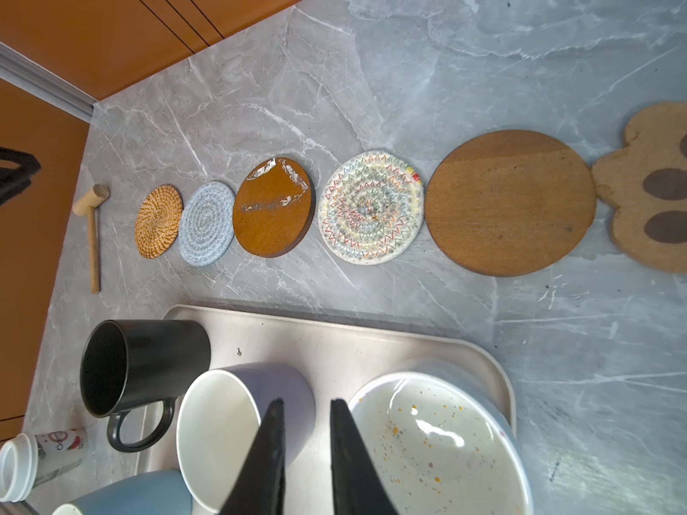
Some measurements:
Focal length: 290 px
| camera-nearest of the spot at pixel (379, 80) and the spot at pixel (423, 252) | the spot at pixel (423, 252) |
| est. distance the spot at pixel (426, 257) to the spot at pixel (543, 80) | 16.2 cm |
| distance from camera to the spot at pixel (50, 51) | 47.7 cm |
